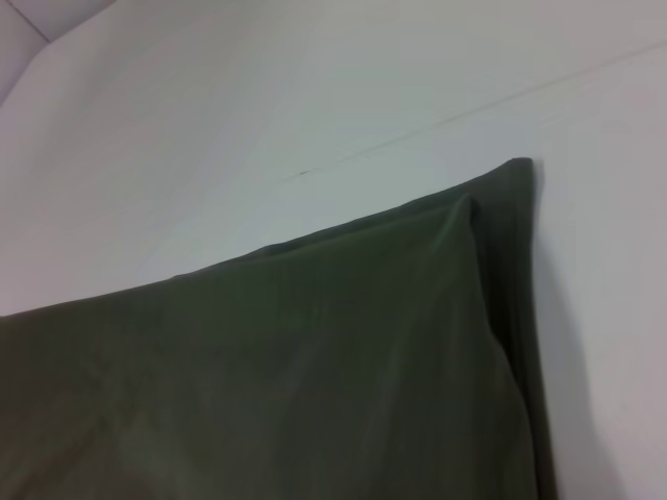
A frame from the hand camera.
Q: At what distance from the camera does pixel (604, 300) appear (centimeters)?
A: Looks like 26.3 cm.
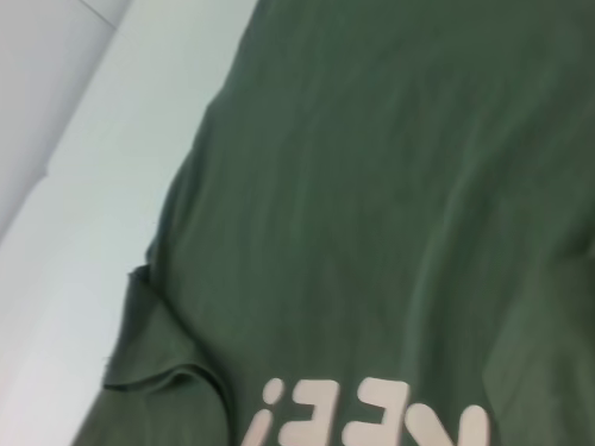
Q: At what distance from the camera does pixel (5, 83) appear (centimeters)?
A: Looks like 81.4 cm.
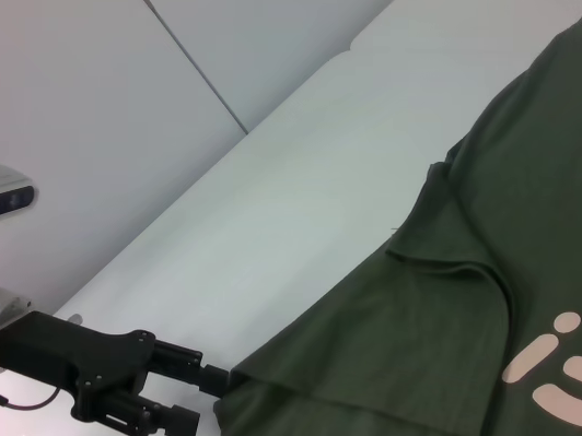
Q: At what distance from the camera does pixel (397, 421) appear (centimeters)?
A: Looks like 36.6 cm.
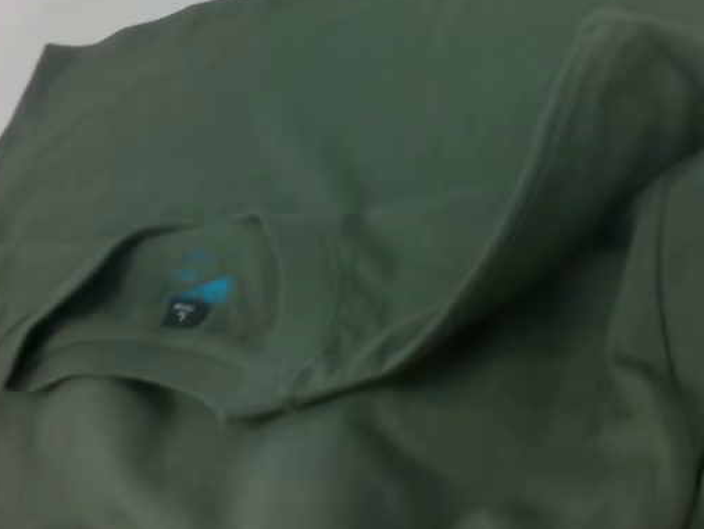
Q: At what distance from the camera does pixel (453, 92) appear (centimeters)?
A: Looks like 38.6 cm.
